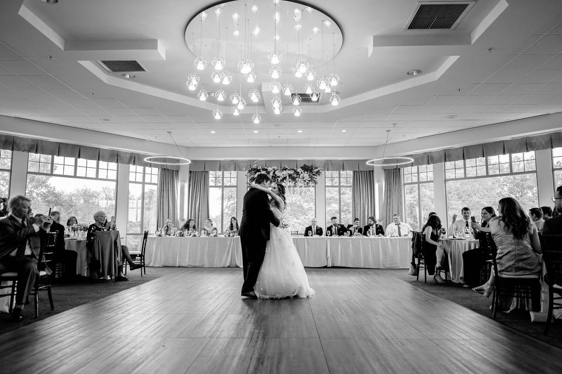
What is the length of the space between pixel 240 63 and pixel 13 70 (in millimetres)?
4410

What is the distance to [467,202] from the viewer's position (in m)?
11.1

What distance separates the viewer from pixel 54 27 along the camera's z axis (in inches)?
196

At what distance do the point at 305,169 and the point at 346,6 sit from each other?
4.71 metres

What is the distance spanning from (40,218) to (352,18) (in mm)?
4909

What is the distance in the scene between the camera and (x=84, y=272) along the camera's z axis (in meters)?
6.72

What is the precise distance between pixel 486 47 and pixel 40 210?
37.2ft

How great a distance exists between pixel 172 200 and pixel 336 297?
9148 mm

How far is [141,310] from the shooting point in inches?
168

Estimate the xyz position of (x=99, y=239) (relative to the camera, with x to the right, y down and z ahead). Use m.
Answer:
(-3.47, 1.00, 6.74)

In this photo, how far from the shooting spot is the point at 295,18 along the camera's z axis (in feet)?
15.4

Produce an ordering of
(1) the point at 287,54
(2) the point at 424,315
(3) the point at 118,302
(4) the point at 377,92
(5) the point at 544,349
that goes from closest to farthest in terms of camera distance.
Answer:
(5) the point at 544,349 < (2) the point at 424,315 < (3) the point at 118,302 < (1) the point at 287,54 < (4) the point at 377,92

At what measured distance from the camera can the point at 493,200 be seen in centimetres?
1056

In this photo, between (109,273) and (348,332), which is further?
(109,273)

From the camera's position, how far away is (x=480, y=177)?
10781 mm

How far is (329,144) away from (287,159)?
5.44 feet

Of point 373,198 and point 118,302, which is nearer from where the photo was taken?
point 118,302

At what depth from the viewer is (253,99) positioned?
18.3ft

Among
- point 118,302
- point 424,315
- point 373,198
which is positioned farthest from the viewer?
point 373,198

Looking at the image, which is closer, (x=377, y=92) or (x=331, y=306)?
(x=331, y=306)

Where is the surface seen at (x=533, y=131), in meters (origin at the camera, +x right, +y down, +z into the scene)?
(6.42, -1.43, 9.00)

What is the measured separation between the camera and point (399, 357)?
265cm

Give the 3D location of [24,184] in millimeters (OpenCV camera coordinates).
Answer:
(-6993, -56, 9641)
